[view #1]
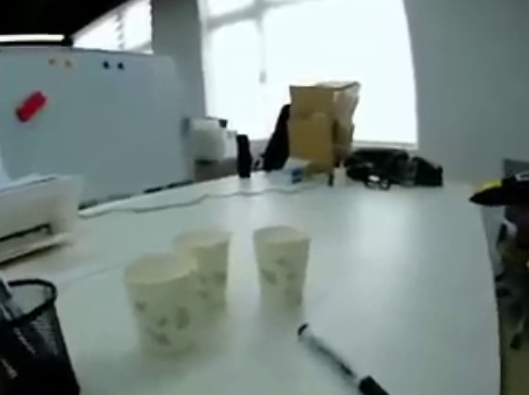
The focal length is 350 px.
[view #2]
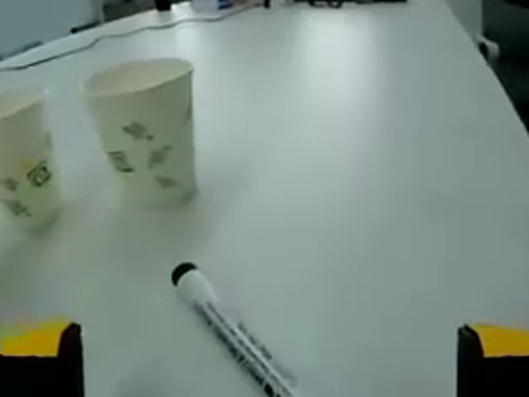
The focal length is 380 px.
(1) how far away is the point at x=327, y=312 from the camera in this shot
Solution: 0.166 metres
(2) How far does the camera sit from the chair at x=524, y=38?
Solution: 1.418 metres
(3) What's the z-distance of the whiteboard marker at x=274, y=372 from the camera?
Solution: 0.130 metres
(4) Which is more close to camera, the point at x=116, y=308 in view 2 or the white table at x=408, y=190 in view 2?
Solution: the point at x=116, y=308 in view 2
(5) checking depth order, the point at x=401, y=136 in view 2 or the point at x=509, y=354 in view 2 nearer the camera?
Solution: the point at x=509, y=354 in view 2
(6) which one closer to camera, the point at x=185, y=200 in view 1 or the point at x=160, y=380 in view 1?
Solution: the point at x=160, y=380 in view 1
